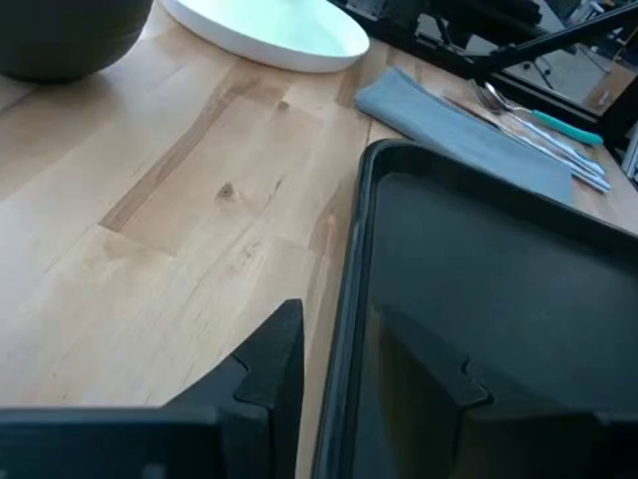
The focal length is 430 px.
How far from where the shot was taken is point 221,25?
402 millimetres

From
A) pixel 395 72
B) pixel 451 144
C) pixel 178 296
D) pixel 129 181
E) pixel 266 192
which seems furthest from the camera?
pixel 395 72

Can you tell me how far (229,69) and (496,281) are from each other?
0.290m

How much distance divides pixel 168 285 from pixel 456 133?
14.03 inches

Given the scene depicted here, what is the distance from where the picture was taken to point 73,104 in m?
0.281

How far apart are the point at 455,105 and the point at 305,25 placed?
21.0 centimetres

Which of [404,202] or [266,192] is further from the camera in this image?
[404,202]

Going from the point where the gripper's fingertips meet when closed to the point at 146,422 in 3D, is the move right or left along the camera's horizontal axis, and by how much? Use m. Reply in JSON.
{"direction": "left", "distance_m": 0.019}

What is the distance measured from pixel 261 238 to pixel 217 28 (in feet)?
0.847

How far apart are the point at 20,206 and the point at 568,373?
1.073ft

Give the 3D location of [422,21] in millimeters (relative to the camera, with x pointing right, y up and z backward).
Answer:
(155, 328, -660)

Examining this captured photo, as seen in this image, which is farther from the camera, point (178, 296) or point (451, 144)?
point (451, 144)

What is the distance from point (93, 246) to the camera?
209mm

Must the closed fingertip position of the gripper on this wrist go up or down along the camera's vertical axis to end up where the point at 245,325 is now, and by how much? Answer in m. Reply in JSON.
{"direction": "down", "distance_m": 0.021}

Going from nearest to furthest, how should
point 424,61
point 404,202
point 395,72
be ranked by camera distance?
point 404,202, point 395,72, point 424,61

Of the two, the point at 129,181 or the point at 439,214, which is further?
the point at 439,214

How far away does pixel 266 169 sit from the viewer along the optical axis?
11.96 inches

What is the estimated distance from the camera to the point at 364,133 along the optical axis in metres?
0.391

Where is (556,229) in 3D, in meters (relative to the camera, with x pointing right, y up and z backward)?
(0.205, 0.008, -0.381)

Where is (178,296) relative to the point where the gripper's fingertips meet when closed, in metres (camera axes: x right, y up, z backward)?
(-0.073, -0.007, -0.097)

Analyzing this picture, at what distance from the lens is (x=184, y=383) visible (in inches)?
6.98

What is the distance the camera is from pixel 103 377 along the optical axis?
0.549ft

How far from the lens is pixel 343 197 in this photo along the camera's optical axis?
312mm

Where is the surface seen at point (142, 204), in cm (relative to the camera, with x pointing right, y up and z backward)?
(-10.0, 2.0, -24.0)

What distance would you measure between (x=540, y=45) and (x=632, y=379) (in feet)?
1.422

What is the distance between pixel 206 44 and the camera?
414mm

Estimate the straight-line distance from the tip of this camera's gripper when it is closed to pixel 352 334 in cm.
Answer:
10.3
